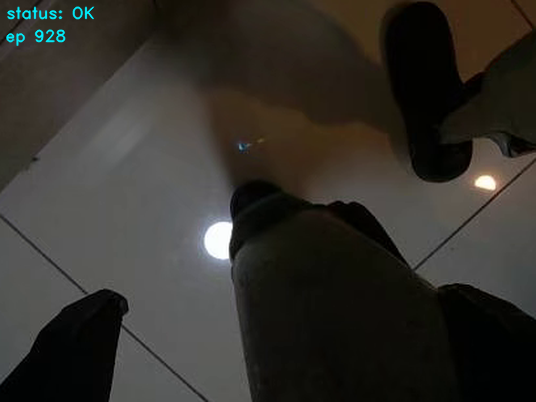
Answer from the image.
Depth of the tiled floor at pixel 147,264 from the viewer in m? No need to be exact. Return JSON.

{"answer_m": 0.60}

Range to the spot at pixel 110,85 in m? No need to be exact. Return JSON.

{"answer_m": 0.55}

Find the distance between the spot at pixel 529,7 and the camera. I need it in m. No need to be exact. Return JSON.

{"answer_m": 0.59}

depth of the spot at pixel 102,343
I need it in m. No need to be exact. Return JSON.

{"answer_m": 0.10}

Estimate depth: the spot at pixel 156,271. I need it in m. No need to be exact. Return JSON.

{"answer_m": 0.60}

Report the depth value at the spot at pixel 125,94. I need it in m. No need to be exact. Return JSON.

{"answer_m": 0.56}

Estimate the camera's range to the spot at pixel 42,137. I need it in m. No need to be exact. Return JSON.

{"answer_m": 0.51}

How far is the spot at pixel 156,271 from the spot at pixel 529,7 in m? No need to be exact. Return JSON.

{"answer_m": 0.50}

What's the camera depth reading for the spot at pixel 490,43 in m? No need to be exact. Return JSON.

{"answer_m": 0.59}

